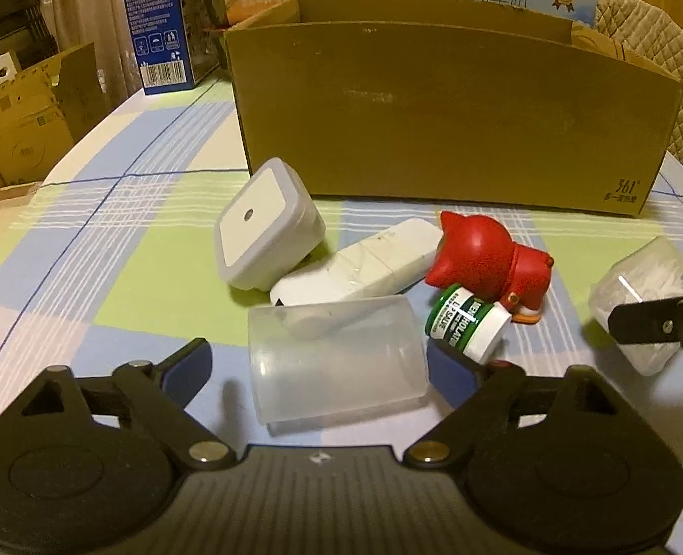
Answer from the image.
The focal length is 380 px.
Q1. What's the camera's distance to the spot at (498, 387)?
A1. about 8.6 cm

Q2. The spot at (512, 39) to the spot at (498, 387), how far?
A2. about 19.2 cm

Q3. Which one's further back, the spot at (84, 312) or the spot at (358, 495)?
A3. the spot at (84, 312)

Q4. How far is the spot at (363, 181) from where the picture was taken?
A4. about 25.9 cm

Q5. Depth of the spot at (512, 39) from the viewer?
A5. about 16.9 cm

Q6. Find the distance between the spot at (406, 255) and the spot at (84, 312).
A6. about 20.2 cm

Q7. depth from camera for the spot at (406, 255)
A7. about 20.9 cm

